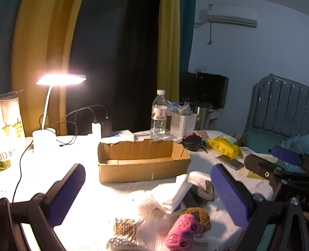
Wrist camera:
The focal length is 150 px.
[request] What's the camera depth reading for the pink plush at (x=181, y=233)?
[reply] The camera is 21.1 cm from the pink plush at (x=181, y=233).
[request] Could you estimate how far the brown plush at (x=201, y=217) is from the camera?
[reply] About 25.4 cm from the camera.
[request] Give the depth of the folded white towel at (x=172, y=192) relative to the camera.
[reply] Maybe 30.0 cm.
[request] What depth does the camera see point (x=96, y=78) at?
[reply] I'd say 92.5 cm.
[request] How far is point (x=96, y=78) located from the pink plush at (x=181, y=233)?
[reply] roughly 97.4 cm
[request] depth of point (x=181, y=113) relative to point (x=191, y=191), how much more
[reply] Point (x=181, y=113) is 35.7 cm farther back.
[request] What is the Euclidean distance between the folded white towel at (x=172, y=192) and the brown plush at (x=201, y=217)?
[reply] Close to 8.4 cm.
